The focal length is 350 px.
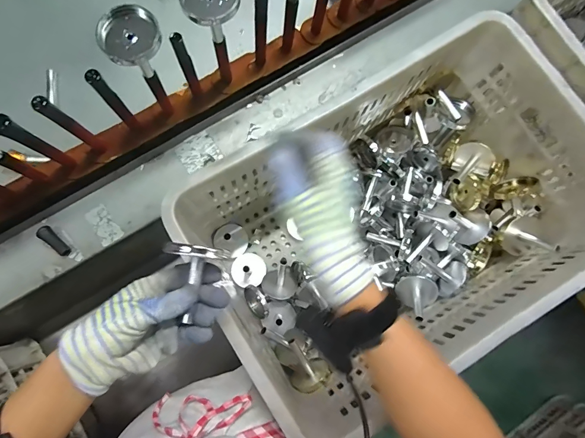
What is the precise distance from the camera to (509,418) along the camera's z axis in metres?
1.21

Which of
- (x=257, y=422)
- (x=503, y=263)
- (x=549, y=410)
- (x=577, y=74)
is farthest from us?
(x=549, y=410)

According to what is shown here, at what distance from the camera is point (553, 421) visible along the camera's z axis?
1141mm

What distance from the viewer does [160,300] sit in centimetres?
30.2

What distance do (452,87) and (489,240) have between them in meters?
0.26

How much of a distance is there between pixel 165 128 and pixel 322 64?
0.891ft

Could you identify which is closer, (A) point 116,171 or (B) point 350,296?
(B) point 350,296

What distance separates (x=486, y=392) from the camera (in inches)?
48.77

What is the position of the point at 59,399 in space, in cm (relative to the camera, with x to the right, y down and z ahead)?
(-20.2, 15.7, 28.3)

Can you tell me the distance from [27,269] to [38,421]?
0.925 feet

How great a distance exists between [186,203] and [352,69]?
350 millimetres

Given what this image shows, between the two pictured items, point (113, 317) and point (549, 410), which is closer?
point (113, 317)

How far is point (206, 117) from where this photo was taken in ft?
1.77

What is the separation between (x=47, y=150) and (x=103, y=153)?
7.2 centimetres

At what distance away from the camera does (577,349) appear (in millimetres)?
1178

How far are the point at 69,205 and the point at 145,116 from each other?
0.573ft

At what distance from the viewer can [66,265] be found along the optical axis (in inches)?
19.10

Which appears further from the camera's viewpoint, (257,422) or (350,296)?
(257,422)

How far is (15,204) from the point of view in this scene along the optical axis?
1.559 ft

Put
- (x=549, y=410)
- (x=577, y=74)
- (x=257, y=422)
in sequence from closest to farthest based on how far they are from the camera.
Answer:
(x=257, y=422)
(x=577, y=74)
(x=549, y=410)

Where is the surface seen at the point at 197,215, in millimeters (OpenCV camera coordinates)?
(-144, -5, 512)

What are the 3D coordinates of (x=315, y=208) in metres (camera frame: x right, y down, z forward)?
(0.018, -0.009, 0.302)

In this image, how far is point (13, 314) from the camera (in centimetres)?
48.4
